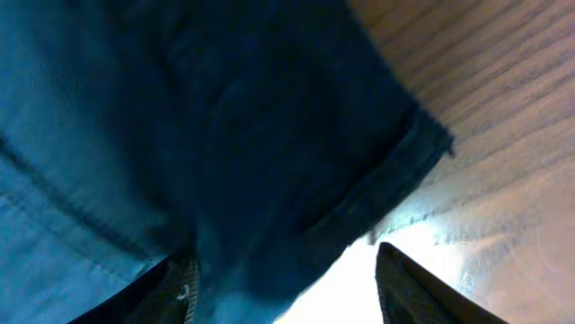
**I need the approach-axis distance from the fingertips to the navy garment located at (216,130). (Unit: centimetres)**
approximately 1.4 centimetres

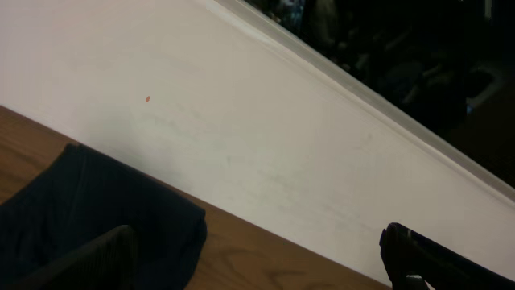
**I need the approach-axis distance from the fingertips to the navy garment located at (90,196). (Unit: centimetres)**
approximately 25.6 centimetres

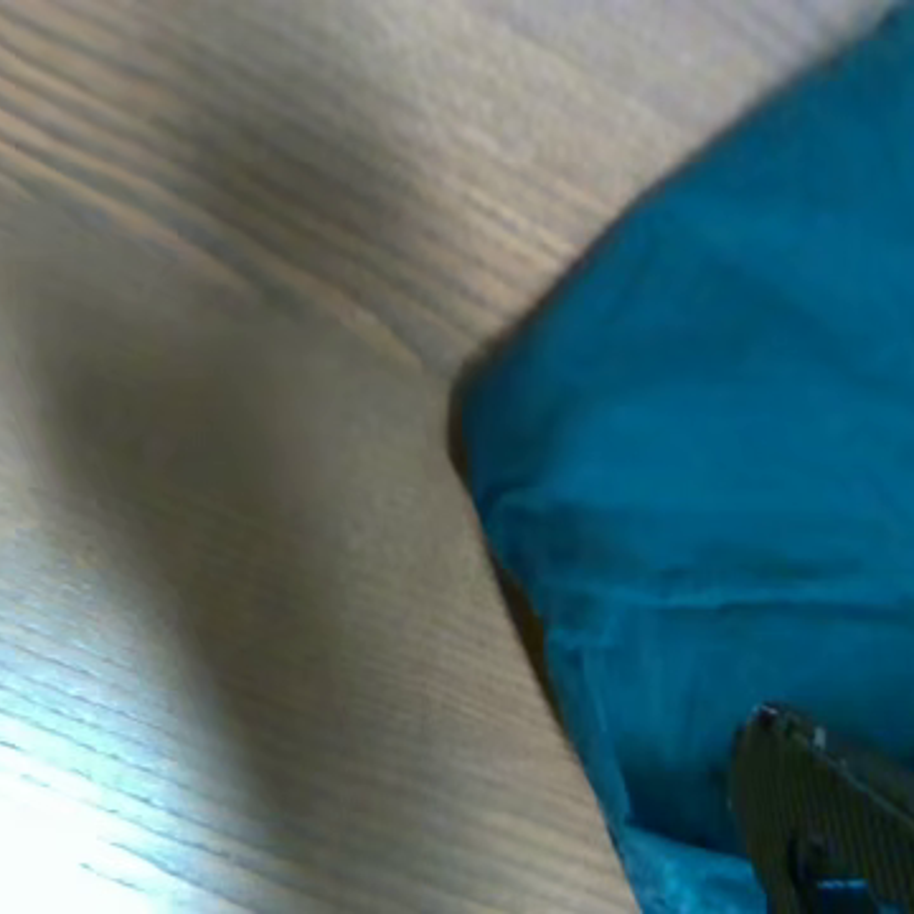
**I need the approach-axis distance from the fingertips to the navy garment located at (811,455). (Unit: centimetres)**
approximately 20.1 centimetres

